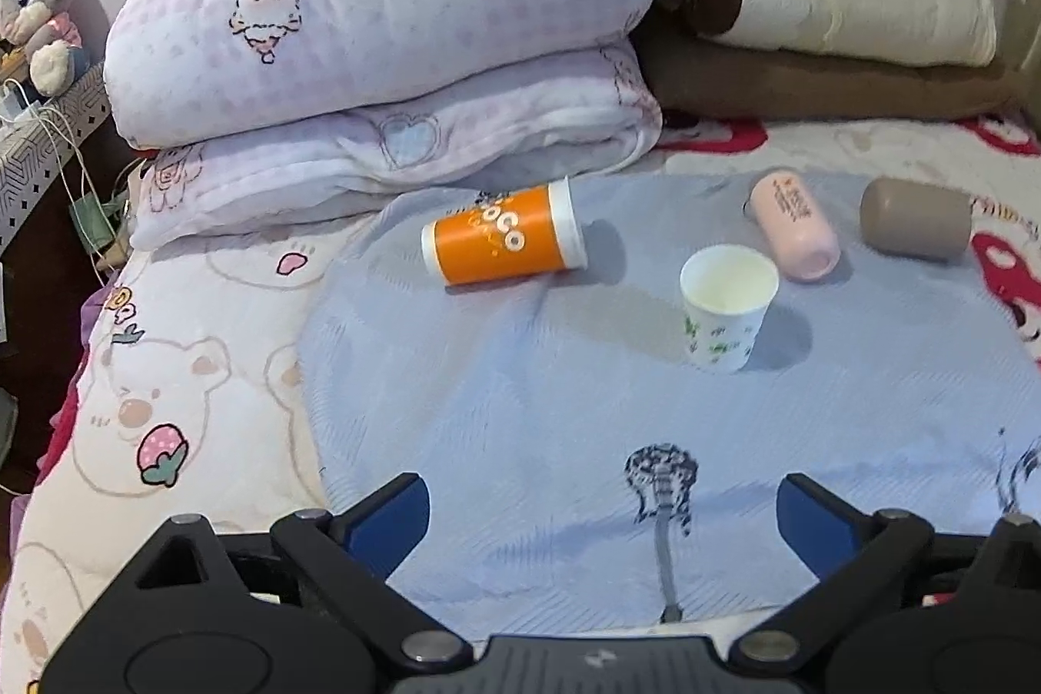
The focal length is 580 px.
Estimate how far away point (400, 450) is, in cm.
40.0
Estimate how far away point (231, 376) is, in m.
0.467
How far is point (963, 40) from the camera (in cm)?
60.8
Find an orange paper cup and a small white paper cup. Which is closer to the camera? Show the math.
Orange paper cup: at (503, 243), depth ≈ 46.2 cm
Small white paper cup: at (726, 310), depth ≈ 38.1 cm
Depths: 38.1 < 46.2
Answer: small white paper cup
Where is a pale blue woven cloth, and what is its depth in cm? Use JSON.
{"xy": [574, 410], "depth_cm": 42.2}
